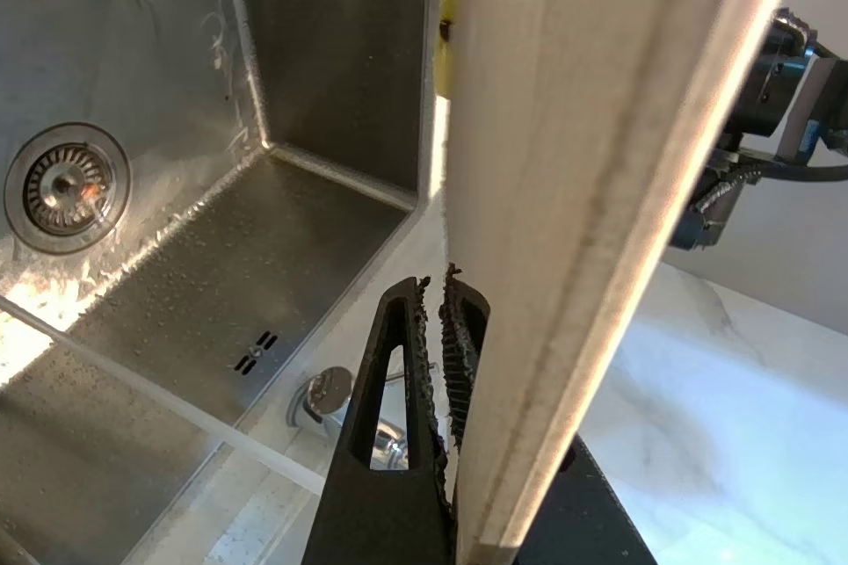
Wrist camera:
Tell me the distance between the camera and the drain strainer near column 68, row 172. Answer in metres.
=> It's roughly 0.477 metres from the lens.
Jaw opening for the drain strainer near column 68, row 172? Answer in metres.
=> Roughly 0.110 metres.
